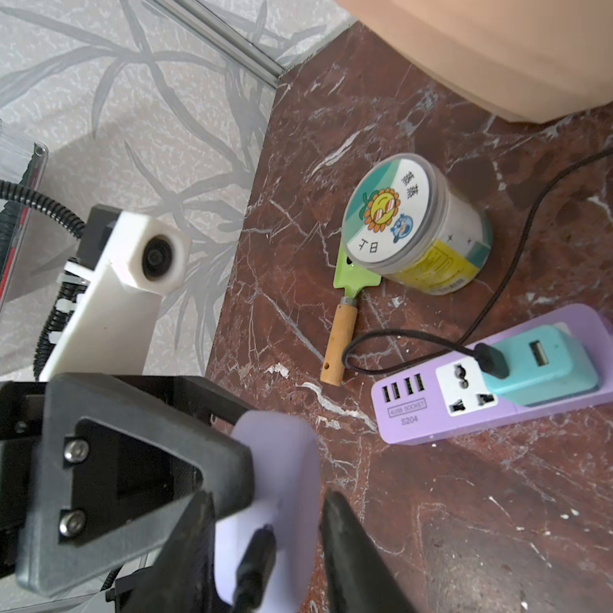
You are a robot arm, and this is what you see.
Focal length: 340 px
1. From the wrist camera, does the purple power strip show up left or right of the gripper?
right
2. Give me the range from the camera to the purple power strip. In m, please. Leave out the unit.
0.264
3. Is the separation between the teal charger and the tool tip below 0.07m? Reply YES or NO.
NO
